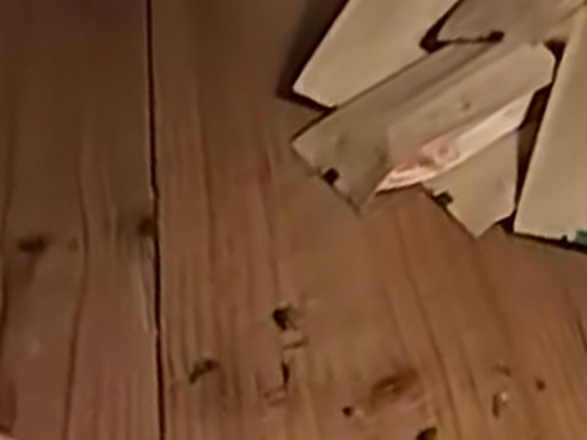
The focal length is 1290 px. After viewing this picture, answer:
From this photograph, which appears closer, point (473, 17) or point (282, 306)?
point (282, 306)

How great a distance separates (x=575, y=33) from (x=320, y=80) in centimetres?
11.1

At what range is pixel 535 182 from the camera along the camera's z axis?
507 mm

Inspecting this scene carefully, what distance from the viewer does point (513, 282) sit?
47.8 centimetres

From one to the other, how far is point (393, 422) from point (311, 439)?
0.090 feet

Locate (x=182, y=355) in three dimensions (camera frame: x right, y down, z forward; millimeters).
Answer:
(-38, 46, 443)

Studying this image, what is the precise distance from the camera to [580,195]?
499 millimetres

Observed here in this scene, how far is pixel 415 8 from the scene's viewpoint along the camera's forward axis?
578 mm

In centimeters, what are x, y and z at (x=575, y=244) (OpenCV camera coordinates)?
(10.9, 0.9, 49.2)

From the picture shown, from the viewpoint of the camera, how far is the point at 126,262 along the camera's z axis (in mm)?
480

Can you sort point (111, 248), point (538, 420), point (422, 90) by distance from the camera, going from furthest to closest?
1. point (422, 90)
2. point (111, 248)
3. point (538, 420)

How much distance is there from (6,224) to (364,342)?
14.8 centimetres

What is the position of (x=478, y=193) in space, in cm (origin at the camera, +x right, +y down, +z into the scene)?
(7.4, -1.1, 51.0)

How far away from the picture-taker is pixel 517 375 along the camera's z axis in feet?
1.443

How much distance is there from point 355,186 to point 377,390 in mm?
107

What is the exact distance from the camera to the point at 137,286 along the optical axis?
0.472 meters

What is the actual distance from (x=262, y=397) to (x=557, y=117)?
7.07 inches

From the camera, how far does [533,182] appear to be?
1.660ft

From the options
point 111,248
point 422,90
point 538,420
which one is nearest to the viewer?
point 538,420

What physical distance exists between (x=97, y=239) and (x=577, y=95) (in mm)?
202

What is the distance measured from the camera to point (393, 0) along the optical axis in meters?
0.582

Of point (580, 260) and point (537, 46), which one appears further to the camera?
point (537, 46)

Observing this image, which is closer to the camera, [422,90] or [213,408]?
[213,408]
